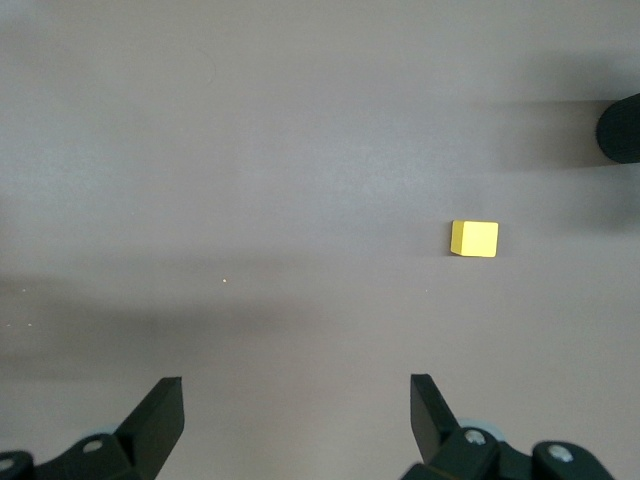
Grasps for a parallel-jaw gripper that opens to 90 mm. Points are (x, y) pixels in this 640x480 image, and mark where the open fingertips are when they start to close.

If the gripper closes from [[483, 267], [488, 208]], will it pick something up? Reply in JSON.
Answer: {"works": true}

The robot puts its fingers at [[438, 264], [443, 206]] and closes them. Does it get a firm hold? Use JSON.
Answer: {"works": false, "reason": "misses"}

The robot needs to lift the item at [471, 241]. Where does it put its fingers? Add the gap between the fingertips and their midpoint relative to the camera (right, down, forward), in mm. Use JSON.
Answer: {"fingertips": [[467, 267], [472, 208]], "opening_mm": 88, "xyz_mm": [220, -6, 576]}

